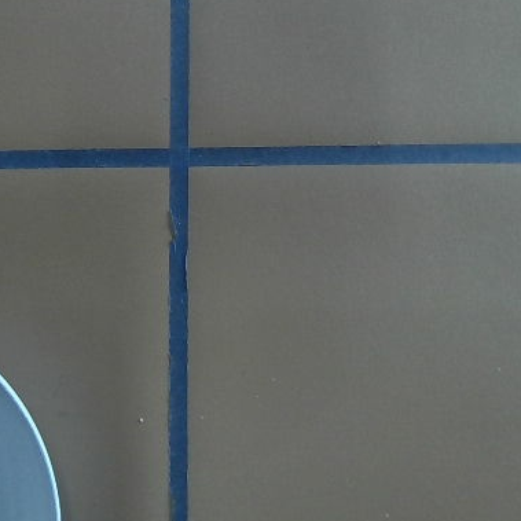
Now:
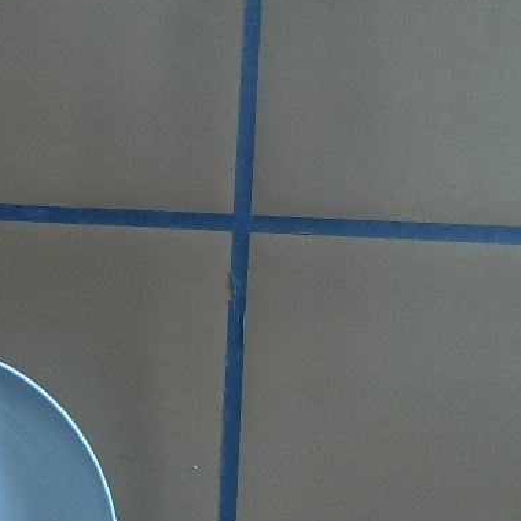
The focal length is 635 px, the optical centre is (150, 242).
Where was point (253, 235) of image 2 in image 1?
[192, 170]
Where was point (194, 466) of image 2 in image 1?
[141, 419]
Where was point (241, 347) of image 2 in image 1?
[184, 290]
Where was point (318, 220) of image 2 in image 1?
[261, 149]
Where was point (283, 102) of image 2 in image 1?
[218, 21]
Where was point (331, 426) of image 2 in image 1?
[284, 369]
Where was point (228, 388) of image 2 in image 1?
[173, 335]
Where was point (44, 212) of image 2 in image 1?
out of view
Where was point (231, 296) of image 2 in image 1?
[171, 236]
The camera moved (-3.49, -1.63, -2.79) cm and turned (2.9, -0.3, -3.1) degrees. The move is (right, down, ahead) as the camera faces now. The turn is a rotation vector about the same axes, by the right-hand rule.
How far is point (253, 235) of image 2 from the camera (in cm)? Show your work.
In image 1: (192, 170)
Lens distortion: small
Without the rotation = (192, 170) rotated by (-2.9, 0.3, 3.1) degrees = (198, 205)
Disparity in x = 198 - 253 = -55 px
Pixels from centre = 198 - 150 = 48 px
Depth = (focal length · move right - pixels from centre · move ahead) / disparity = (635 · (-3.49) - 48 · (-2.79)) / (-55) = (-2216.15 - (-133.92)) / (-55) = -2082.23 / (-55) = 37.9 cm
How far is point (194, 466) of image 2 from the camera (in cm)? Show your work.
In image 1: (141, 419)
Lens distortion: small
Without the rotation = (141, 419) rotated by (-2.9, 0.3, 3.1) degrees = (134, 453)
Disparity in x = 134 - 194 = -60 px
Pixels from centre = 134 - 150 = -16 px
Depth = (focal length · move right - pixels from centre · move ahead) / disparity = (635 · (-3.49) - (-16) · (-2.79)) / (-60) = (-2216.15 - 44.64) / (-60) = -2260.79 / (-60) = 37.7 cm
